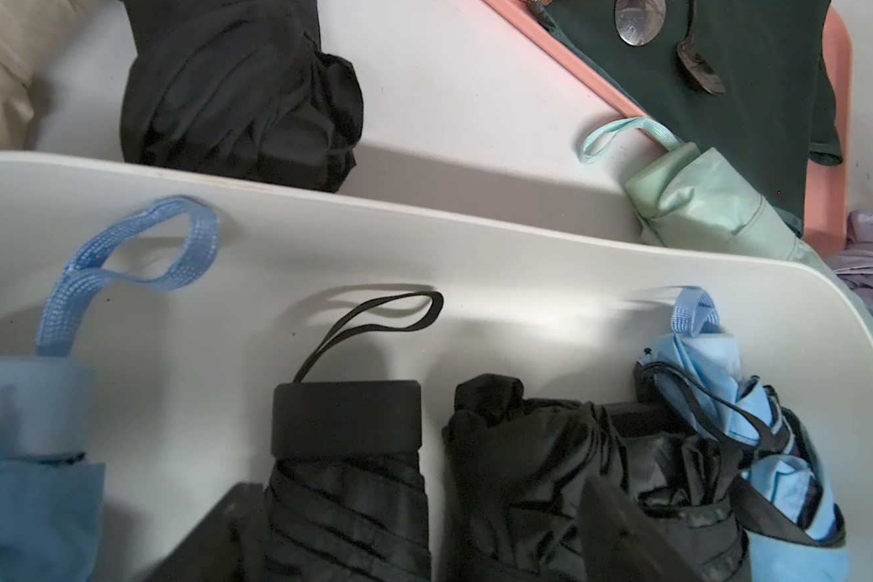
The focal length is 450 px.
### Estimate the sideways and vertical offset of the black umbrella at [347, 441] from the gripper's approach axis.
left: 0.026 meters and down: 0.035 meters

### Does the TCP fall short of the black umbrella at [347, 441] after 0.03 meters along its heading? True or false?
true

